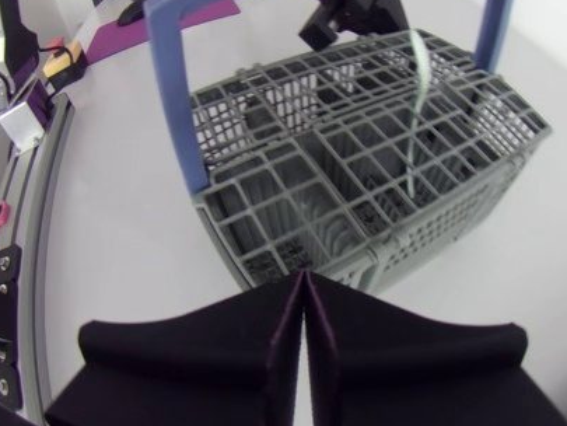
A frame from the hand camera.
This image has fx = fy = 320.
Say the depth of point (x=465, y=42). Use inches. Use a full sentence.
Point (x=465, y=42) lies at roughly 17.2 in from the camera.

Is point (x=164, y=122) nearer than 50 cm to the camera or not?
Yes

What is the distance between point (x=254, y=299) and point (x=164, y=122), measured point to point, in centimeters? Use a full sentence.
The distance of point (x=254, y=299) from point (x=164, y=122) is about 34.7 cm.

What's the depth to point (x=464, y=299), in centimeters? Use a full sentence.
Along the camera's viewing axis, point (x=464, y=299) is 21.9 cm out.

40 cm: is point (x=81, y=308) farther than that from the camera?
No

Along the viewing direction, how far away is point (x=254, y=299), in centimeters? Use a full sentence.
The z-distance from the camera to point (x=254, y=299) is 7.5 cm.

